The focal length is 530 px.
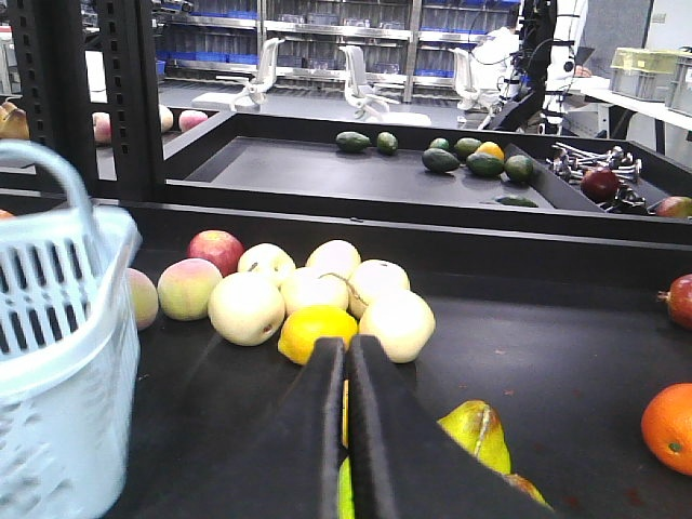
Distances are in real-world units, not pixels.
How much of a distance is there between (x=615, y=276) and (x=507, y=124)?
1.820m

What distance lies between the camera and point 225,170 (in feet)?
4.153

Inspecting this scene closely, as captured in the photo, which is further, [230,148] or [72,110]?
[230,148]

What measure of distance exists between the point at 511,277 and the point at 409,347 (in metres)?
0.324

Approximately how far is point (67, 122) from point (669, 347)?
0.926 metres

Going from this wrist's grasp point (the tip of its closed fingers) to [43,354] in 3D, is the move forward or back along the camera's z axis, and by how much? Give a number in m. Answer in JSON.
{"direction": "forward", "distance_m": 0.181}

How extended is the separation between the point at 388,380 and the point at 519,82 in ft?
8.630

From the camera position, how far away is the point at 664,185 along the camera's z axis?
1.347 m

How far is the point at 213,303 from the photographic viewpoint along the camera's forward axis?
23.67 inches

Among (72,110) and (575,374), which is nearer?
(575,374)

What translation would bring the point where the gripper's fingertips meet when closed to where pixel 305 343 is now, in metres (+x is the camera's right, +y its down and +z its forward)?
(-0.040, 0.076, 0.443)

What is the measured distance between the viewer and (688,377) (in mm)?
612

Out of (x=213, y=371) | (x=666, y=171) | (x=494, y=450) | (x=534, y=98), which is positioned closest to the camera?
(x=494, y=450)

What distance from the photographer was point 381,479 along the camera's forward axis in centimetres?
6.7

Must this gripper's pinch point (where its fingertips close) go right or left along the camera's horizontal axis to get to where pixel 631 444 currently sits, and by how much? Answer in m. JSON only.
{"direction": "right", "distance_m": 0.272}

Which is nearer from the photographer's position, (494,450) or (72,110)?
(494,450)

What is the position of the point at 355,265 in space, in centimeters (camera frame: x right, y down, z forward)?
(1.6, 3.0, 71.9)

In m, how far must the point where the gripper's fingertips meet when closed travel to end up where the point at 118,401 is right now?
0.325

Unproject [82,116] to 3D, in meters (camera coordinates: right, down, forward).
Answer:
(-0.425, -0.207, 0.881)

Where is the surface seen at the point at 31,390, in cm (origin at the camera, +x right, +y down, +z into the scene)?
(-17.1, 8.1, 29.8)

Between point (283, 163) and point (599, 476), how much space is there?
104.1cm

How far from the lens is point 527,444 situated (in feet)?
1.645

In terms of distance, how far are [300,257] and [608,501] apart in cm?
52.5

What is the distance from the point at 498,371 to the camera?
0.605 metres

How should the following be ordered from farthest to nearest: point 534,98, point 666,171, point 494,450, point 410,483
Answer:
1. point 534,98
2. point 666,171
3. point 494,450
4. point 410,483

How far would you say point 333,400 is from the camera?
8.8cm

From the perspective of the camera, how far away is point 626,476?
0.474m
